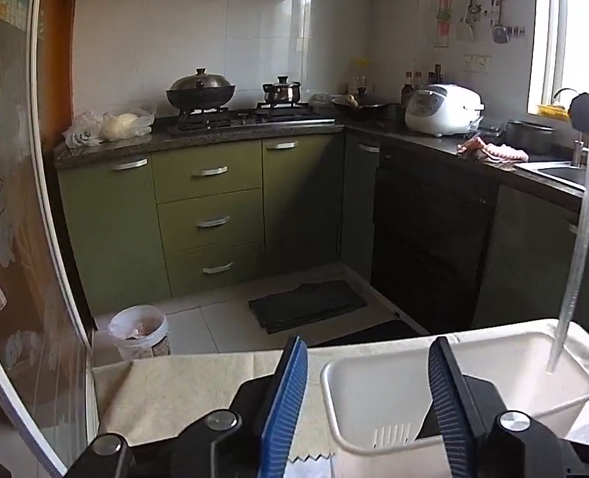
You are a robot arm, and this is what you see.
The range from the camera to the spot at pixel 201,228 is 1.65 m.
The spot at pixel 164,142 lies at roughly 1.44 m from the camera.
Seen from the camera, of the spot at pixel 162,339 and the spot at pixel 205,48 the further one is the spot at pixel 205,48.
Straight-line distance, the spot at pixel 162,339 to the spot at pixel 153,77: 1.29 m.
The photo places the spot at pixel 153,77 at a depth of 1.79 m.
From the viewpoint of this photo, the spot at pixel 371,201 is 1.63 m away.
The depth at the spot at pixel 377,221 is 1.61 m.
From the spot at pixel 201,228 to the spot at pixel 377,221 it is 0.76 m.
